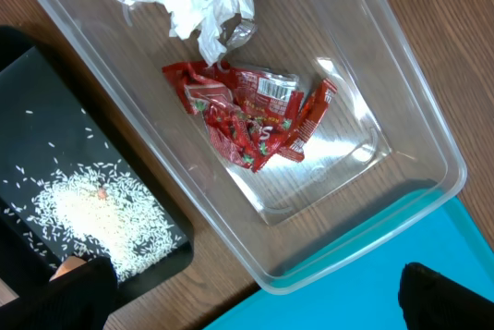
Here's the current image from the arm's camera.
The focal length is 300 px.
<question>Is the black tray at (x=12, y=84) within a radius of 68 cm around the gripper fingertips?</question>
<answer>Yep</answer>
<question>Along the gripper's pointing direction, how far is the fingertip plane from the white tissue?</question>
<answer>19.8 cm</answer>
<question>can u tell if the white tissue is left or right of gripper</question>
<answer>Left</answer>
